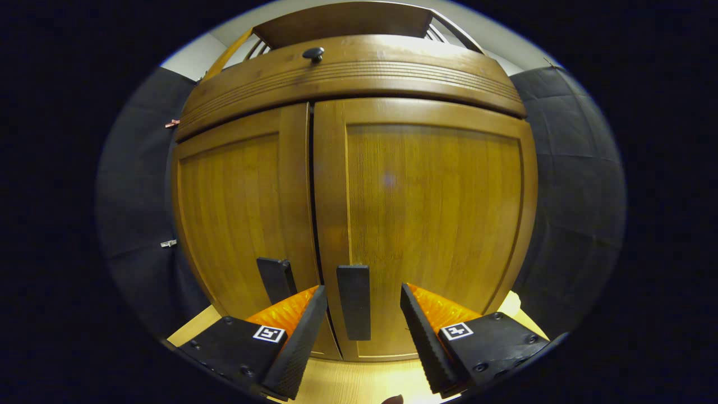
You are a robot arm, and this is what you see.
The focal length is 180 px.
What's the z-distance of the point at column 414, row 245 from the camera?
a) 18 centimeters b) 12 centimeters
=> a
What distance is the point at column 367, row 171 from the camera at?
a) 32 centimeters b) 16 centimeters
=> b
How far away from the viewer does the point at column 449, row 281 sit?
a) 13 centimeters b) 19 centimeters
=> b
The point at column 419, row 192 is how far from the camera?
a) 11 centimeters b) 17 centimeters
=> b
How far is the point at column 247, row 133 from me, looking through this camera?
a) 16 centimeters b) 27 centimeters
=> a
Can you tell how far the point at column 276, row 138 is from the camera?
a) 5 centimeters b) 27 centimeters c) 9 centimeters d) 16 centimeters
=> d
